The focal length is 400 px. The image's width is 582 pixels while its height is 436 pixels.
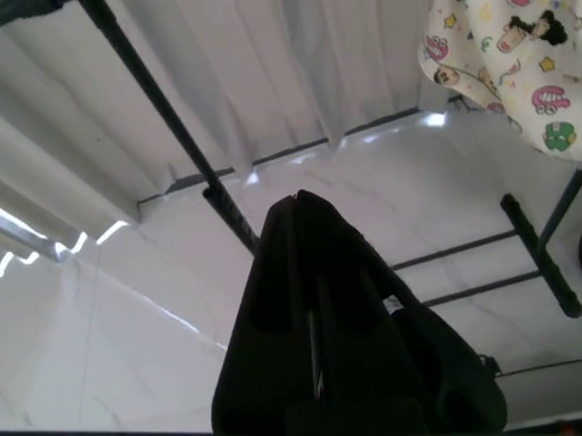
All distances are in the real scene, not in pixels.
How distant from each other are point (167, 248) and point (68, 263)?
494 mm

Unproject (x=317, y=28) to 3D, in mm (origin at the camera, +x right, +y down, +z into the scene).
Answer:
(80, -595, 1235)

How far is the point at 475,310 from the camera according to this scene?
3.812ft

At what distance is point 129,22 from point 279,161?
763mm

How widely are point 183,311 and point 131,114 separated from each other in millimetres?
733

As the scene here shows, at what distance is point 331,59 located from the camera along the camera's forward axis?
134.1cm

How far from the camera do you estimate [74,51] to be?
43.89 inches

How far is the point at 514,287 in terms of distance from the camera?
1.163 meters

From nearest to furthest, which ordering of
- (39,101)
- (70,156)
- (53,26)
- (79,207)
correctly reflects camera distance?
(53,26) < (39,101) < (70,156) < (79,207)

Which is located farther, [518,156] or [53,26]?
[518,156]

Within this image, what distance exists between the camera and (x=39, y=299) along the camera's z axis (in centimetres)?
159.0

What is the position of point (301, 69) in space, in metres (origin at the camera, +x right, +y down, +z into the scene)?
(0.032, -0.491, 1.303)

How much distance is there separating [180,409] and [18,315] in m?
0.900

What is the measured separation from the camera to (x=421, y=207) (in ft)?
4.484

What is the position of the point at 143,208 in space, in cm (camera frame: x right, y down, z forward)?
(-65.2, -3.9, 168.7)

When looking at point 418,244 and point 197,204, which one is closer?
point 418,244

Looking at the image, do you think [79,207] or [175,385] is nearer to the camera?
[175,385]

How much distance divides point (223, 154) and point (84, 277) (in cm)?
78.9

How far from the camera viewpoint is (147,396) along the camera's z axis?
1.273 m

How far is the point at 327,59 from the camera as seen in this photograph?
1334 mm

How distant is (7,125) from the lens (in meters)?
1.146

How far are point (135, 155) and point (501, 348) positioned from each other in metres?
1.391

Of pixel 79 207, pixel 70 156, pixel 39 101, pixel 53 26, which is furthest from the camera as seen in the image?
pixel 79 207
